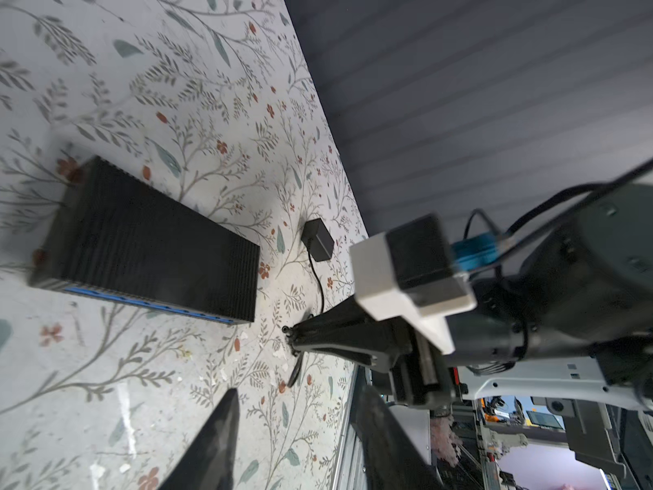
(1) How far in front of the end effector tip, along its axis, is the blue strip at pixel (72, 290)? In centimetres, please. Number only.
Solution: 6.0
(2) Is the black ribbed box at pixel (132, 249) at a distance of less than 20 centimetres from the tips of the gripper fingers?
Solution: Yes.
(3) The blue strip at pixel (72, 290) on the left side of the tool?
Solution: Yes.
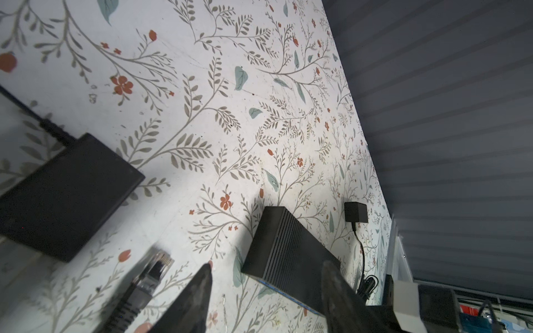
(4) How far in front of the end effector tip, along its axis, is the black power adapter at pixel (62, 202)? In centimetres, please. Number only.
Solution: 0.9
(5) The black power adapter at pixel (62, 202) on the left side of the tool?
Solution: Yes.
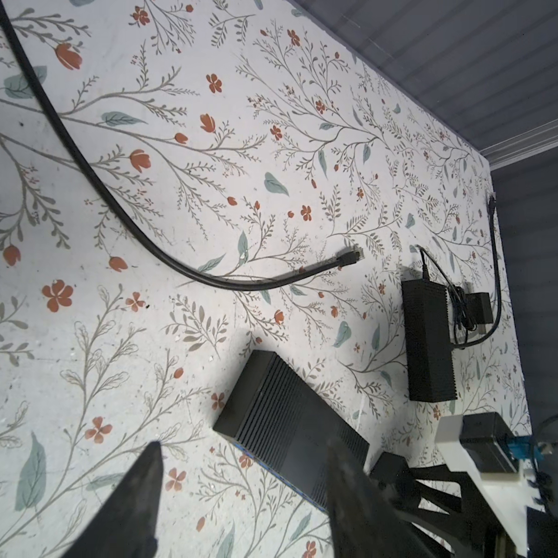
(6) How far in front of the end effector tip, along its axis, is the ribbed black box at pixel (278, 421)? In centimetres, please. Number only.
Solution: 10.3
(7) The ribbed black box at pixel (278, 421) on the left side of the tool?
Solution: No.
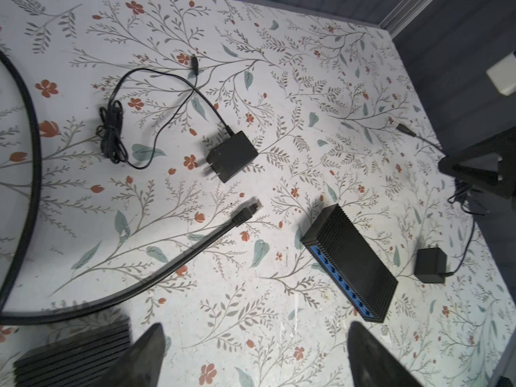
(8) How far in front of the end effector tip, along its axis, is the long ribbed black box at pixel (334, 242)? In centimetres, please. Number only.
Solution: 17.9
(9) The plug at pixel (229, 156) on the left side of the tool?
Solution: Yes.
